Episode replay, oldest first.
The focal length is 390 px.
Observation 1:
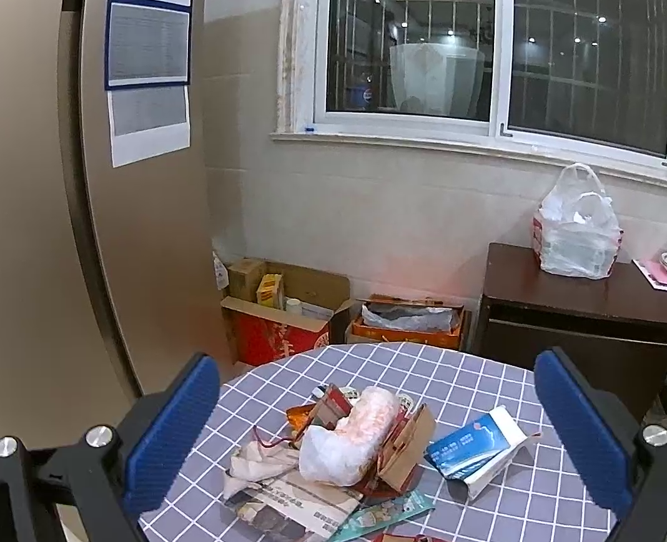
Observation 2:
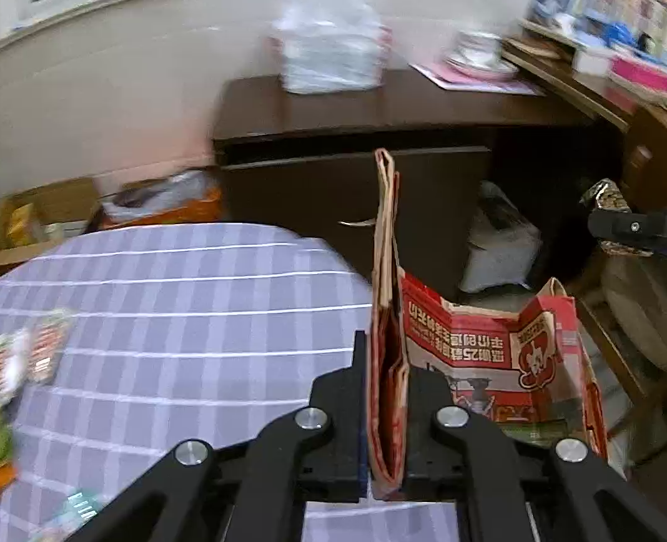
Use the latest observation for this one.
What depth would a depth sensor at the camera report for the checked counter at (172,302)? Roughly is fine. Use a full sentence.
From the lens, the checked counter at (172,302) is about 0.30 meters away.

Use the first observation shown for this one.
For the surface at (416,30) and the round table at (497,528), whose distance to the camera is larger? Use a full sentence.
Out of the surface at (416,30) and the round table at (497,528), the one further from the camera is the surface at (416,30).

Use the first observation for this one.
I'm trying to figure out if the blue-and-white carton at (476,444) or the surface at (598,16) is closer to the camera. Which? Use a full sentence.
Between the blue-and-white carton at (476,444) and the surface at (598,16), the one closer to the camera is the blue-and-white carton at (476,444).

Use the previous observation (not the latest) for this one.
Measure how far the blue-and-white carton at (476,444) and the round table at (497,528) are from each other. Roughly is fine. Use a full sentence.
In the real scene, the blue-and-white carton at (476,444) and the round table at (497,528) are separated by 0.11 meters, point to point.

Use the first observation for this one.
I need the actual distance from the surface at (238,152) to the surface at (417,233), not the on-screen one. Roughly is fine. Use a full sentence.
Measured in 3D, the distance from the surface at (238,152) to the surface at (417,233) is 0.81 meters.

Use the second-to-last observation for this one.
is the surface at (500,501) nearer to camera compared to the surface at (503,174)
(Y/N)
Y.

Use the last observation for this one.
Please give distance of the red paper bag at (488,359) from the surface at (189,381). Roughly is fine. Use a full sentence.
The Euclidean distance from the red paper bag at (488,359) to the surface at (189,381) measures 0.20 meters.

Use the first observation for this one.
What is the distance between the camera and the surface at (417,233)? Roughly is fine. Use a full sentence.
The distance between the lens and the surface at (417,233) is 1.34 meters.

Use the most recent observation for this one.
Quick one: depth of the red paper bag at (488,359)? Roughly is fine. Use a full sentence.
The depth of the red paper bag at (488,359) is 0.16 meters.

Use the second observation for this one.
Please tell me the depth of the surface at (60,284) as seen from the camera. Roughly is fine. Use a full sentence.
Seen from the camera, the surface at (60,284) lies at a depth of 0.31 meters.

